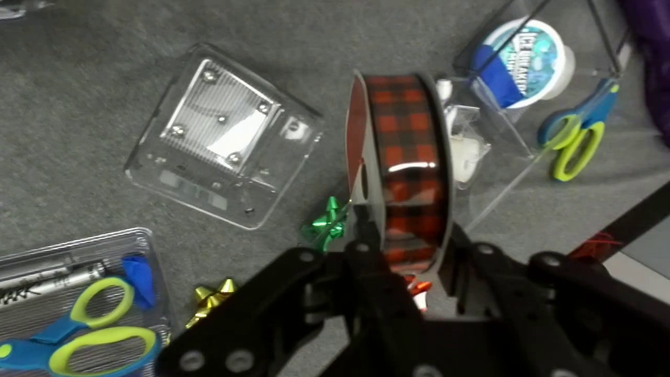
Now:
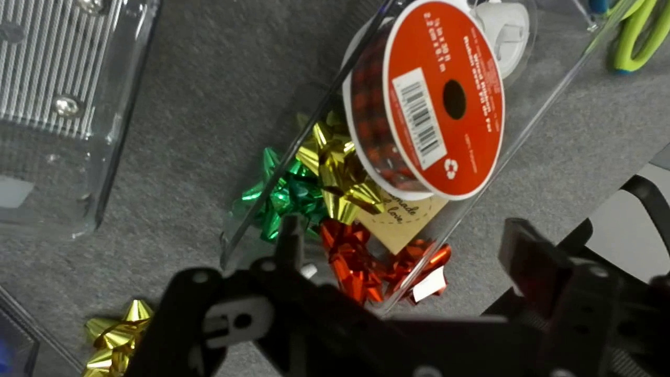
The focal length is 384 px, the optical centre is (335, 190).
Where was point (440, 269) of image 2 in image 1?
[424, 293]
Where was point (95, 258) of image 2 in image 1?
[214, 247]
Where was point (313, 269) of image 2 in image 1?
hidden
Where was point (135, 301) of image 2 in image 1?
[228, 280]
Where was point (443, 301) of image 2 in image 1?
hidden
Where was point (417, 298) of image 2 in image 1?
hidden
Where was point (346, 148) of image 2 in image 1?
hidden
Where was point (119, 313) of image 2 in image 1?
[215, 286]
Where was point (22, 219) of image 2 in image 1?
[187, 216]
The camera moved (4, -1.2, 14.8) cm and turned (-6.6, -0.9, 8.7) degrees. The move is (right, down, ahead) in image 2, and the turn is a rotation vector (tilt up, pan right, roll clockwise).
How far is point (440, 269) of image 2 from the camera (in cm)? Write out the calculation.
Match in image 1: (424, 293)
Lens distortion: small
Corrected for the turn = (424, 293) rotated by (6.6, 0.9, -8.7) degrees = (439, 233)
Parallax in y = 233 - 269 = -36 px
Pixels from centre = 233 - 190 = 43 px
Depth = (focal length · move down - pixels from centre · move ahead) / parallax = (384 · (-1.2) - 43 · 14.8) / (-36) = (-460.8 - 636.4) / (-36) = -1097.2 / (-36) = 30.5 cm
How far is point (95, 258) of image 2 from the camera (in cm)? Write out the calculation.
Match in image 1: (214, 247)
Lens distortion: small
Corrected for the turn = (214, 247) rotated by (6.6, 0.9, -8.7) degrees = (229, 219)
Parallax in x = 229 - 95 = 134 px
Pixels from centre = 229 - 335 = -106 px
Depth = (focal length · move right - pixels from centre · move ahead) / parallax = (384 · 4 - (-106) · 14.8) / 134 = (1536 - (-1568.8)) / 134 = 3104.8 / 134 = 23.2 cm
